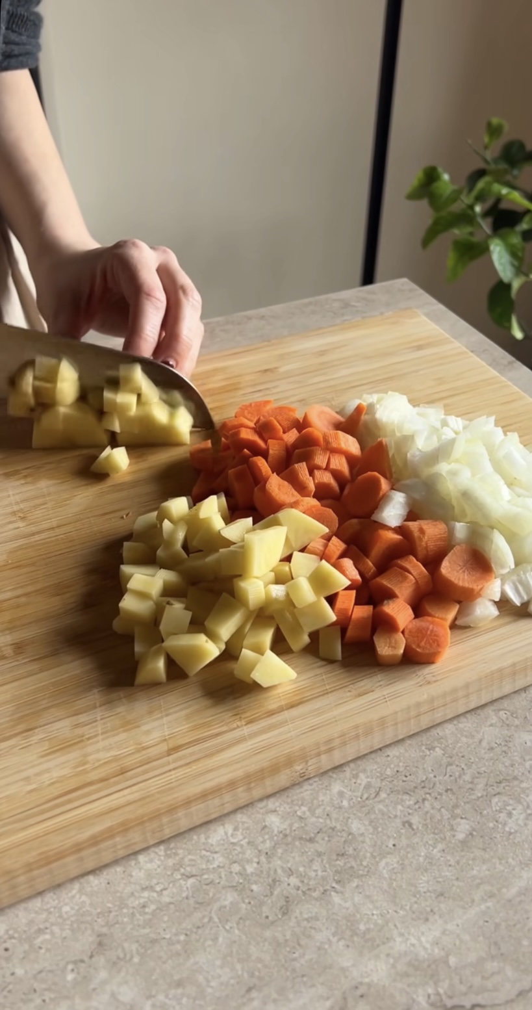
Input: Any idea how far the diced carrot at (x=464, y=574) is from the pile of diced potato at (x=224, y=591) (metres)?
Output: Looks like 0.14 metres.
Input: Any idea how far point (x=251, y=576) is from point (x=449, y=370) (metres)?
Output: Looks like 0.30 metres.
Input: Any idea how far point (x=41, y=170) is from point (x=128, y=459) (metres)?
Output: Looks like 0.23 metres.
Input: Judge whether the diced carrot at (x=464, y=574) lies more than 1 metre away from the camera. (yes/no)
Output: No.
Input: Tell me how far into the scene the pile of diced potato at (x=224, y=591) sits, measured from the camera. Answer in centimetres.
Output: Around 74 centimetres.
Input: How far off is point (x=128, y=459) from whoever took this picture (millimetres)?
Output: Somewhere near 874 millimetres.
